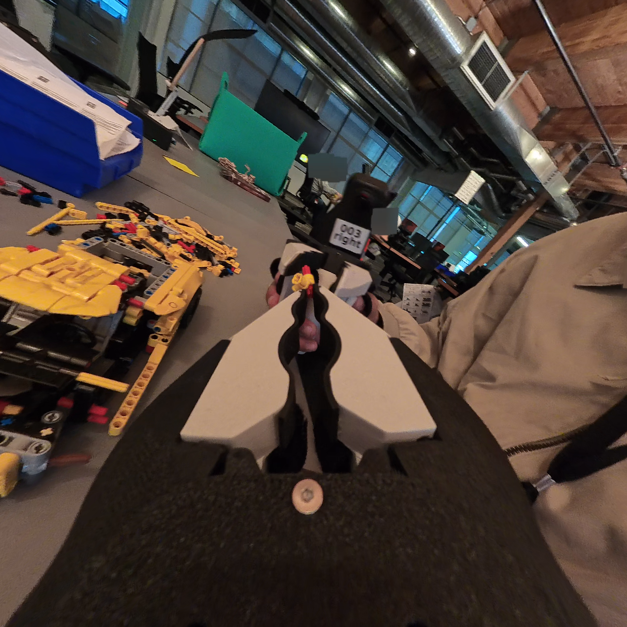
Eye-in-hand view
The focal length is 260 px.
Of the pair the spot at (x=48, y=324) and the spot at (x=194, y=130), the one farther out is the spot at (x=194, y=130).
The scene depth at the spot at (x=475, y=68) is 2.9m.
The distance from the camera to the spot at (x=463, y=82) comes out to 3.1m.
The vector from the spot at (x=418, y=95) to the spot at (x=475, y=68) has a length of 2.2m.
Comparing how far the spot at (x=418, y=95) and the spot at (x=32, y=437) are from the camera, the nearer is the spot at (x=32, y=437).
